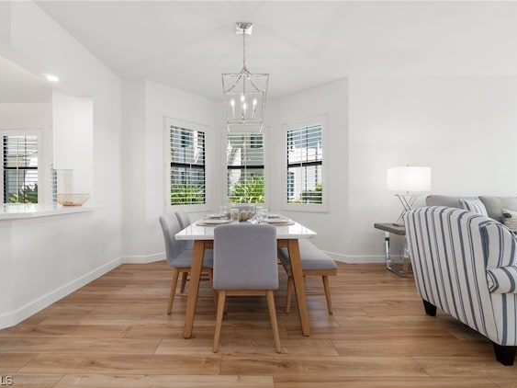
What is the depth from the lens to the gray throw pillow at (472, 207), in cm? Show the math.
Opposite edges: (459, 202), (487, 212)
Real size across the line of sight ≈ 35.4 cm
Size in the image = √((487 − 459)² + (212 − 202)²) = 30 px
Focal length ≈ 280 px
Depth = focal length × real size ÷ size in the image = 280 × 35.4 ÷ 30 = 330.4 cm
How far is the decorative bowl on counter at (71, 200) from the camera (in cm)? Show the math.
Opposite edges: (56, 198), (89, 198)
Real size across the line of sight ≈ 36.3 cm
Size in the image = 89 − 56 = 33 px
Depth = focal length × real size ÷ size in the image = 280 × 36.3 ÷ 33 = 308.0 cm
